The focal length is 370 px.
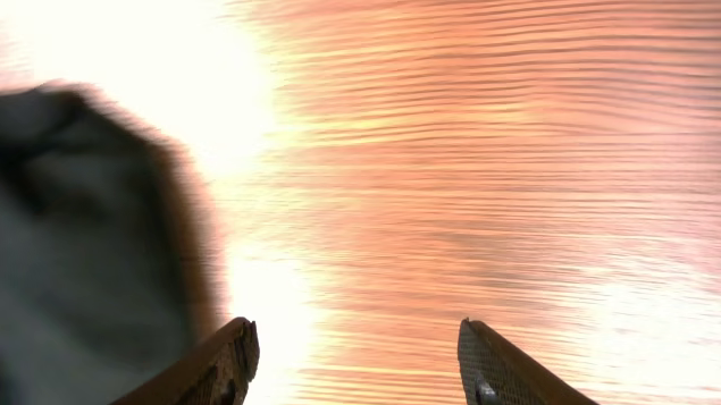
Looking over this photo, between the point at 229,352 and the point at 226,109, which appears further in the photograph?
the point at 226,109

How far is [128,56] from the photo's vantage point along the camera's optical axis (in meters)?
0.161

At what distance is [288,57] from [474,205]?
10.0cm

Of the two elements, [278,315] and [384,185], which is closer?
[384,185]

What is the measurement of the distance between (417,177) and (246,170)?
0.078 meters

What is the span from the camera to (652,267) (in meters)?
0.155

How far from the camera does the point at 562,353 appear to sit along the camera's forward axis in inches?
6.84

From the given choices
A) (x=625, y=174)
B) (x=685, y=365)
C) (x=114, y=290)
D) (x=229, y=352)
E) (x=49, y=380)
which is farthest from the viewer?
(x=49, y=380)

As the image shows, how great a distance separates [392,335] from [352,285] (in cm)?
3.3

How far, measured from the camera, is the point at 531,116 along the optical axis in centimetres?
14.4

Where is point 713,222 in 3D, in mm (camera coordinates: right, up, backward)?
(140, -8, -146)

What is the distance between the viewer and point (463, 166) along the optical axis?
15.4 centimetres

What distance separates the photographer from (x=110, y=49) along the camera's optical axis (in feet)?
0.529

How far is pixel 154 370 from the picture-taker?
0.222 m

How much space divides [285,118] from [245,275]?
83 millimetres

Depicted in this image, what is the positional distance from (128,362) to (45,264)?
2.92 inches

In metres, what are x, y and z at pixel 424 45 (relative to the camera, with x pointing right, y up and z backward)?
(0.025, 0.061, -0.142)

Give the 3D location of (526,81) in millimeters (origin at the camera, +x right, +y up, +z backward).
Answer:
(63, 47, -141)

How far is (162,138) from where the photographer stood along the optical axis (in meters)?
0.171

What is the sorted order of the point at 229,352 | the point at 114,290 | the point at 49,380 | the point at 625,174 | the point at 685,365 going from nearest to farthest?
the point at 229,352
the point at 625,174
the point at 685,365
the point at 114,290
the point at 49,380

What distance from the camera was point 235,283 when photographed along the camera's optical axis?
19.0 cm

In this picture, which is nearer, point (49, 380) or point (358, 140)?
point (358, 140)

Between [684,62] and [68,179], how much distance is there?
0.893 feet
